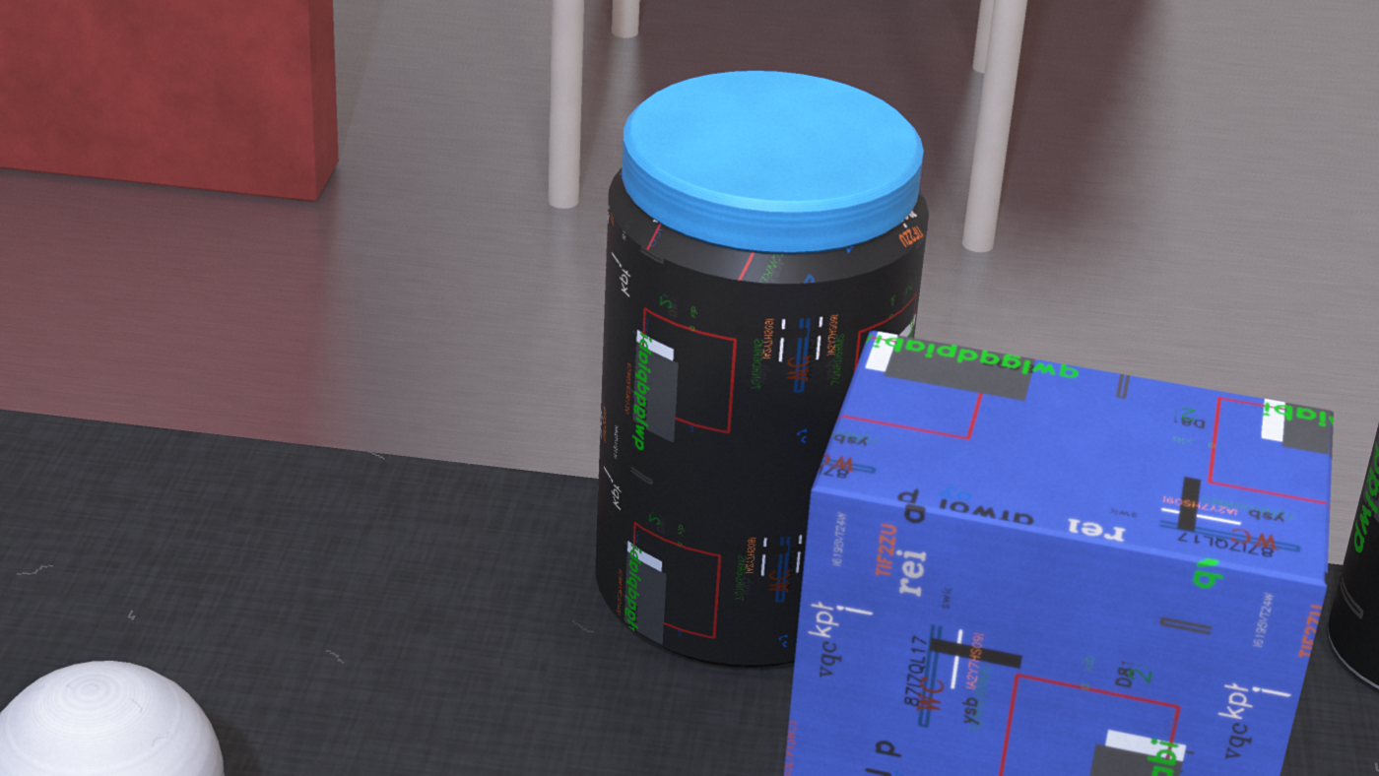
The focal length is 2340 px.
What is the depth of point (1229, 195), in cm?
222.0
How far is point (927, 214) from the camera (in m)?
0.602
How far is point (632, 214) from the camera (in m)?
0.588
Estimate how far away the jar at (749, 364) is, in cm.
62.9
